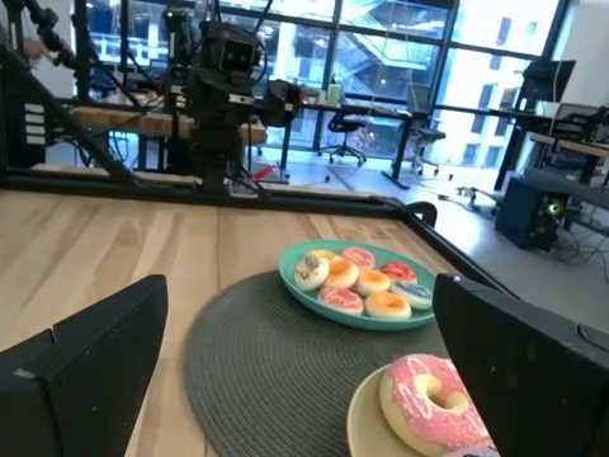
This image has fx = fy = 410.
**please estimate depth for the spot at pixel (501, 57)
(in m)**
4.56 m

**How much more distant than the spot at pixel (93, 342) is the spot at pixel (376, 406) in m?**
0.24 m

**Looking at this photo, what's the depth of the spot at pixel (462, 125) in m?**
4.68 m

**Of the spot at pixel (550, 301) and the spot at pixel (171, 301), which sits deeper in the scene?**
the spot at pixel (550, 301)

**depth from camera for the spot at pixel (524, 234)
(in m)**
3.36 m

**Give an estimate of the distance between the spot at pixel (93, 342) and the spot at pixel (376, 406). (in m)**
0.28 m

